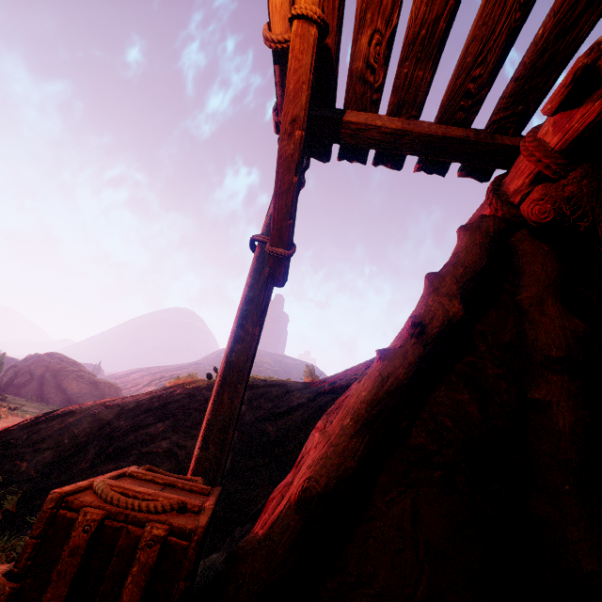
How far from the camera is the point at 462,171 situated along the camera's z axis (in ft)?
10.5

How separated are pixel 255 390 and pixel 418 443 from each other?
3450 millimetres

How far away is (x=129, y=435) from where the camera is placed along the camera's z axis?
4.29 meters

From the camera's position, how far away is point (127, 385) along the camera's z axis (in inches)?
2453

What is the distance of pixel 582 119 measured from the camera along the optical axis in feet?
6.89

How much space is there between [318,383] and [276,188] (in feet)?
13.0

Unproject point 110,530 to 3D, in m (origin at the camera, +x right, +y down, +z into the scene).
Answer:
(-0.80, 0.97, 1.27)

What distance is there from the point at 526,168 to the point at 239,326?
2856 millimetres

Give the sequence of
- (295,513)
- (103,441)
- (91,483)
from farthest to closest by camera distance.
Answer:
(103,441), (295,513), (91,483)

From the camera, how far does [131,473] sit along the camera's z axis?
1.92 meters

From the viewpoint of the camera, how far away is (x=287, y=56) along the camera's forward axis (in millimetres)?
2367

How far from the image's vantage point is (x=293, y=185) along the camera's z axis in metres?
2.57

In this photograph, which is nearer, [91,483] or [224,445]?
[91,483]

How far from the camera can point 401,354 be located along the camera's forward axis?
7.90ft

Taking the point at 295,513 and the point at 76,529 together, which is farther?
the point at 295,513

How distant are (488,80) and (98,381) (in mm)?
38354

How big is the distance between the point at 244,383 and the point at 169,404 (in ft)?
10.5

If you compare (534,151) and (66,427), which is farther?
(66,427)

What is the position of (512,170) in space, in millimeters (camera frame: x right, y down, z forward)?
(1955, -1206, 2787)

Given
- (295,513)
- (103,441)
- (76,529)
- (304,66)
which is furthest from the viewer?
(103,441)

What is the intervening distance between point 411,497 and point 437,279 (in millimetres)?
1802

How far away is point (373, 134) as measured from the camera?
9.70ft

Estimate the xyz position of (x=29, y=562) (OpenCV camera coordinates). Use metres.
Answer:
(-1.05, 1.01, 1.16)
